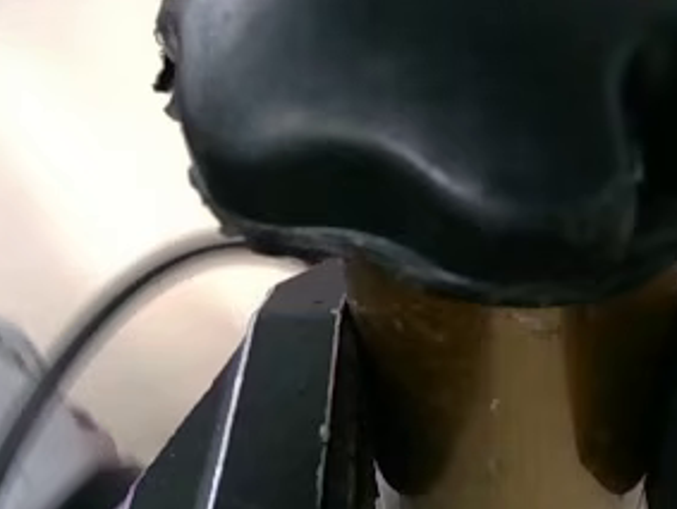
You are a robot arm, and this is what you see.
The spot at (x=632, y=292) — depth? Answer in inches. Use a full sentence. The z-distance from the camera to the spot at (x=632, y=292) is 2.6 inches.
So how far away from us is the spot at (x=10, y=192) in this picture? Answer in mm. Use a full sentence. In this image, the depth of the spot at (x=10, y=192) is roughly 444 millimetres.
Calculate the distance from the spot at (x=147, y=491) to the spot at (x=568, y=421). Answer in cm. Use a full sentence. The vector from the spot at (x=147, y=491) to the spot at (x=568, y=421) has a length of 3.2 centimetres.
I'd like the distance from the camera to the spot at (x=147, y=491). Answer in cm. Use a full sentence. Relative to the camera, the spot at (x=147, y=491) sits at a depth of 6.6 centimetres.
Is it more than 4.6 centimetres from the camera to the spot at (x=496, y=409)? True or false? true
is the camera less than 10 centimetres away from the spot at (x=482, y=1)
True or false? true
